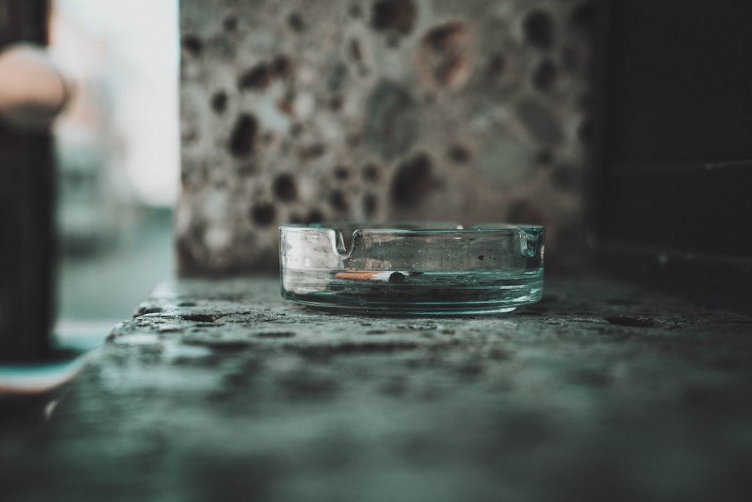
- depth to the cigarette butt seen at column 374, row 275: 39.7 centimeters
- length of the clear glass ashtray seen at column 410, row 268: 10.6 centimeters
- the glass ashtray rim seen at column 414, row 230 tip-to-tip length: 10.8 centimeters
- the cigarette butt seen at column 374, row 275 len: 3.1 centimeters
